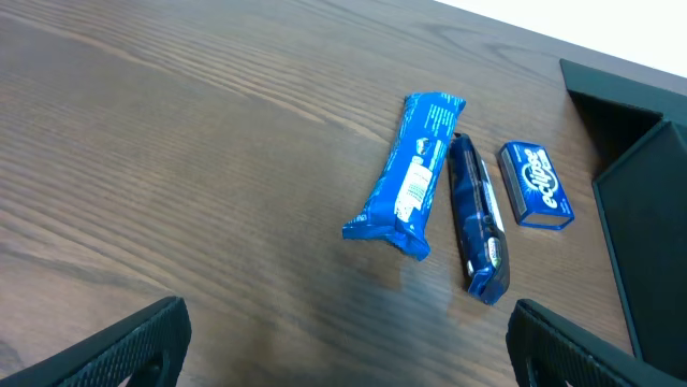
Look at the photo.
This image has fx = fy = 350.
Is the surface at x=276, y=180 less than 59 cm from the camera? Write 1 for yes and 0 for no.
1
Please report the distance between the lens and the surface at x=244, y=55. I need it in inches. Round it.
Roughly 14 in from the viewpoint.
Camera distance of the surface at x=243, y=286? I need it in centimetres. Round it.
The camera is 21 cm from the surface at x=243, y=286.
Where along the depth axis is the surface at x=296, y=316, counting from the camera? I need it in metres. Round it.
Looks like 0.21 m.
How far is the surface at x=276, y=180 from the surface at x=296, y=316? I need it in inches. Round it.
About 4 in.
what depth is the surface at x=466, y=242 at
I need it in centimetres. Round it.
It's 24 cm away.
